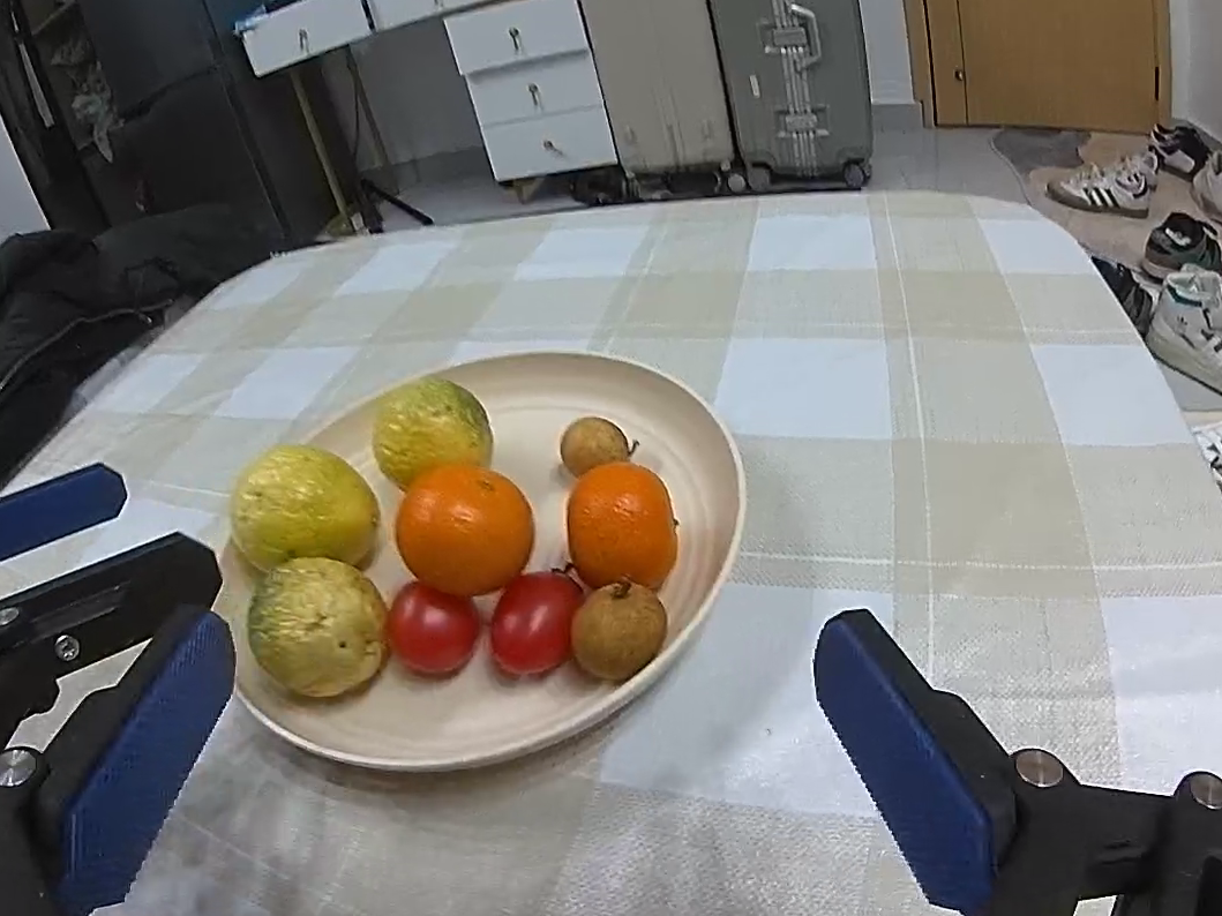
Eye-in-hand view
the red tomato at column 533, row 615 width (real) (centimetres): 2.4
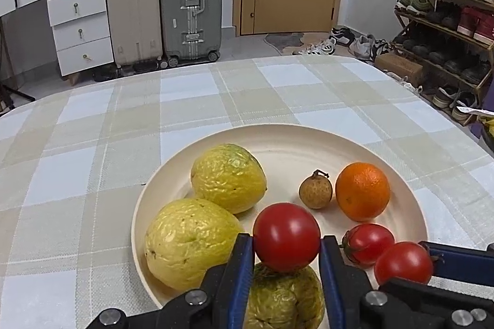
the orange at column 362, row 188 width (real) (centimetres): 4.6
